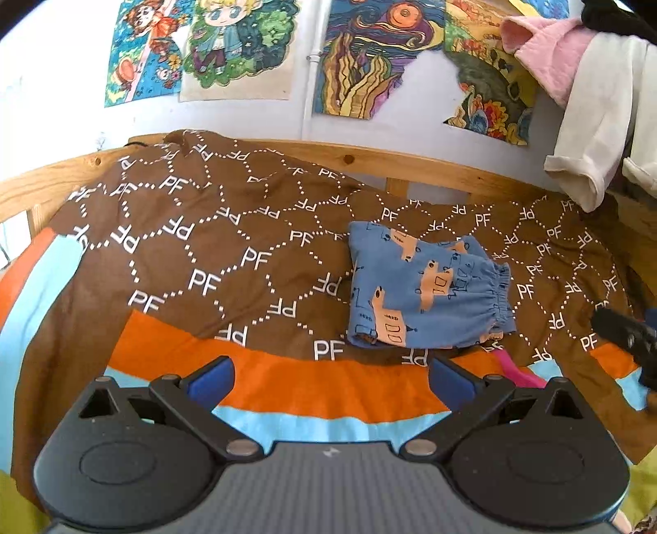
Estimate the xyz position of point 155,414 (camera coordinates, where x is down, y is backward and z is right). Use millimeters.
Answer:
(41, -79, -57)

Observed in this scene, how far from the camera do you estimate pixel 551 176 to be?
470mm

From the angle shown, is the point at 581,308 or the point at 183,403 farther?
the point at 581,308

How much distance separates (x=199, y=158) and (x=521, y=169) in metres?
0.72

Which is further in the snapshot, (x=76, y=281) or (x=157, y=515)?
(x=76, y=281)

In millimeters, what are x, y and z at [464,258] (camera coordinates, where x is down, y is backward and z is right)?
(-36, -384, 178)

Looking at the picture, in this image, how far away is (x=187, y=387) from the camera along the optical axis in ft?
0.30

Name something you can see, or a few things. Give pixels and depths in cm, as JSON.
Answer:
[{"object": "brown blanket", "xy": [214, 255], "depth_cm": 32.6}, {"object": "blue pants", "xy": [427, 292], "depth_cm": 34.7}, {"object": "bed rail", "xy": [411, 166], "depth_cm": 57.1}]

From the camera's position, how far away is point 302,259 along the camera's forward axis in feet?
1.24

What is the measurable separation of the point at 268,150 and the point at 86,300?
0.39 m

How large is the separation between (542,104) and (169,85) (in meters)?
0.92

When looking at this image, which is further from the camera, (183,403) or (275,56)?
(275,56)

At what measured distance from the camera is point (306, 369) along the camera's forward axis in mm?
292

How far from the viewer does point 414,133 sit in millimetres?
599

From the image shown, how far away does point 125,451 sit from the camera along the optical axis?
0.05 meters

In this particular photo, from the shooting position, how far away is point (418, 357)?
32.7cm

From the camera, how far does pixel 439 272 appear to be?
1.207ft

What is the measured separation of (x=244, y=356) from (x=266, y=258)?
0.414 feet
